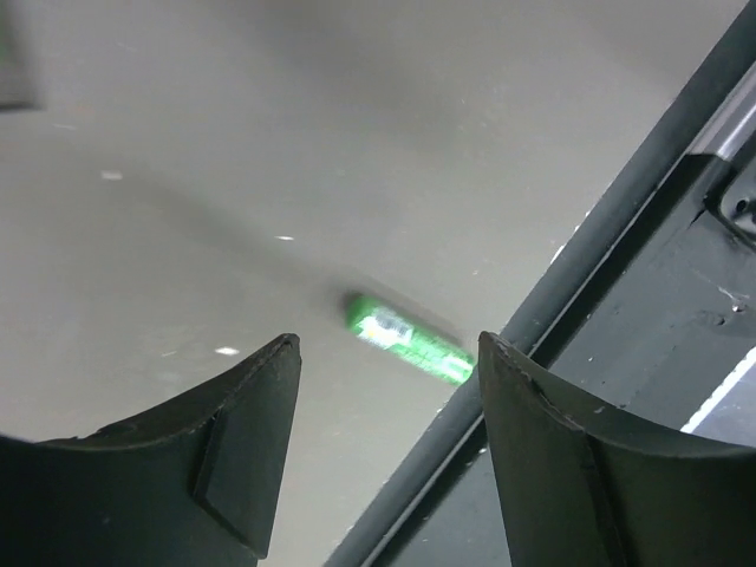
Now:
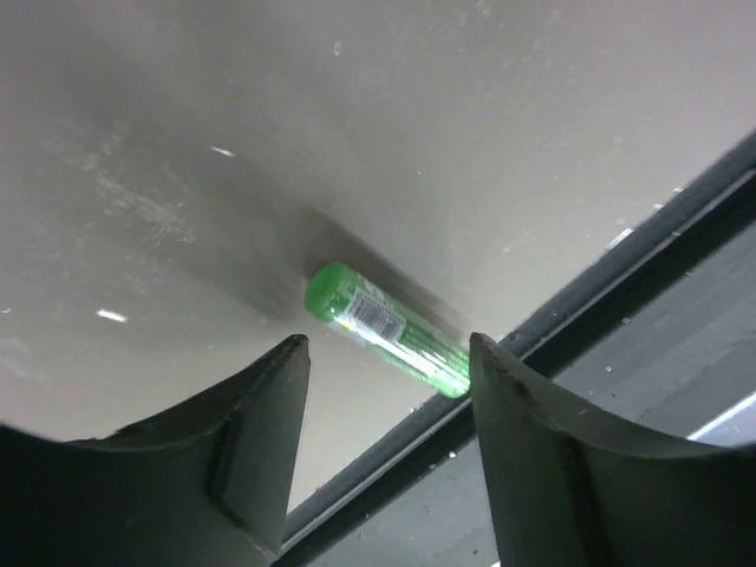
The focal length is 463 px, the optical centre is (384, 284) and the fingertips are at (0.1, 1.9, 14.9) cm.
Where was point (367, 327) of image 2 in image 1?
[385, 335]
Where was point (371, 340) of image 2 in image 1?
[389, 344]
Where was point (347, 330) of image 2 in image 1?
[372, 338]
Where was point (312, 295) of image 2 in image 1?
[348, 320]
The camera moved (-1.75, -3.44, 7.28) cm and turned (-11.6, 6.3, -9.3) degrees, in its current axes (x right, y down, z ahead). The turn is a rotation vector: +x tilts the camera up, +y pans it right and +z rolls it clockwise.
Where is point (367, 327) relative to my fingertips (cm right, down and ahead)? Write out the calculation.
Same point in image 1: (385, 335)
Lens distortion: small
Corrected for the turn = (385, 335) rotated by (11.6, -6.3, 9.3) degrees = (333, 237)
Parallax in y = 237 − 327 = -90 px
Pixels from centre = 237 − 284 = -47 px
Depth = (focal length × move down − pixels from centre × move ahead) / parallax = (463 × (-3.44) − (-47) × 7.28) / (-90) = (-1592.72 − (-342.16)) / (-90) = -1250.56 / (-90) = 13.9 cm
Right of the camera = (x − centre x) × depth / focal length = (367 − 384) × 13.9 / 463 = -0.5 cm
Down from the camera = (y − centre y) × depth / focal length = (327 − 284) × 13.9 / 463 = 1.3 cm
Offset = (right, down, depth) − fingertips = (-0.5, 1.3, 13.9) − (0.1, 1.9, 14.9) = (-0.6, -0.6, -1.0) cm
Would closing now pinch that exact spot? maybe
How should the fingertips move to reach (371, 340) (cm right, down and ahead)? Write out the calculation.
Same point in image 1: (389, 344)
Lens distortion: small
Corrected for the turn = (389, 344) rotated by (11.6, -6.3, 9.3) degrees = (336, 246)
Parallax in y = 246 − 340 = -94 px
Pixels from centre = 246 − 284 = -38 px
Depth = (focal length × move down − pixels from centre × move ahead) / parallax = (463 × (-3.44) − (-38) × 7.28) / (-94) = (-1592.72 − (-276.64)) / (-94) = -1316.08 / (-94) = 14.0 cm
Right of the camera = (x − centre x) × depth / focal length = (371 − 384) × 14.0 / 463 = -0.4 cm
Down from the camera = (y − centre y) × depth / focal length = (340 − 284) × 14.0 / 463 = 1.7 cm
Offset = (right, down, depth) − fingertips = (-0.4, 1.7, 14.0) − (0.1, 1.9, 14.9) = (-0.5, -0.2, -0.9) cm
Would closing now pinch that exact spot? yes
